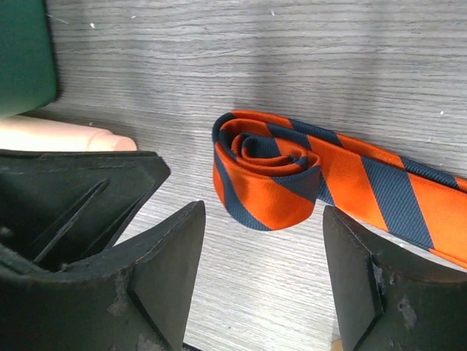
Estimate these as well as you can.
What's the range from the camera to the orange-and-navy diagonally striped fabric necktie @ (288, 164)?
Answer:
~0.163 m
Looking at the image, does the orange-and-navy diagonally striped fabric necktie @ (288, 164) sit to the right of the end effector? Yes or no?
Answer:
Yes
